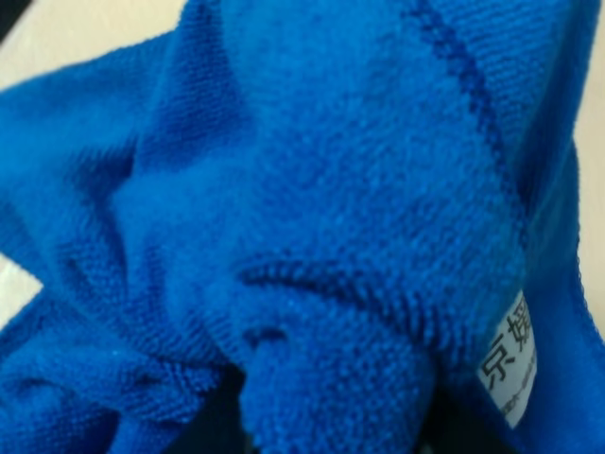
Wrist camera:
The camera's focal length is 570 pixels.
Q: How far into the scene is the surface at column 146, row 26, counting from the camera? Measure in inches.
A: approximately 14.3 in
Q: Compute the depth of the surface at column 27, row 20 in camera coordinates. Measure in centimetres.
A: approximately 39.6 cm
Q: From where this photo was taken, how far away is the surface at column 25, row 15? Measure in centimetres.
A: approximately 39.7 cm
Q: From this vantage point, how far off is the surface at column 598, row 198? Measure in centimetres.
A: approximately 27.2 cm
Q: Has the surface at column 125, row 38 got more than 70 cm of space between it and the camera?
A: no
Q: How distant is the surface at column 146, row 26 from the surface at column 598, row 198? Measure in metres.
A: approximately 0.279 m
